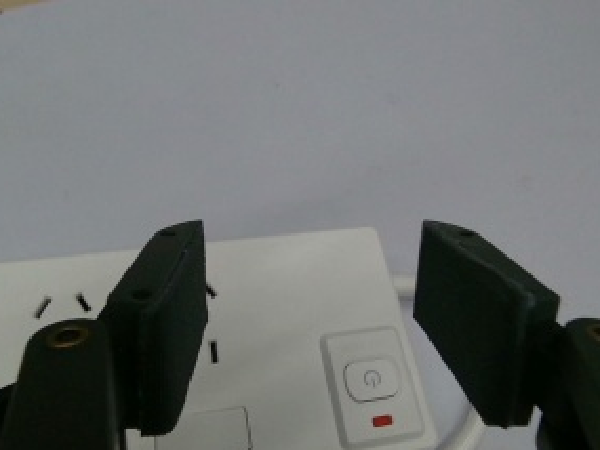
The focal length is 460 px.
Q: Depth estimate for the power button, please.
[A] 15 centimetres [B] 9 centimetres
A: [A]
Q: From the camera, how far is the red light?
[A] 15 centimetres [B] 7 centimetres [C] 30 centimetres
A: [A]
Q: How much distance lies between the red light at [380, 423] and the strip at [276, 316], point to point?
[A] 5 centimetres [B] 3 centimetres
A: [A]
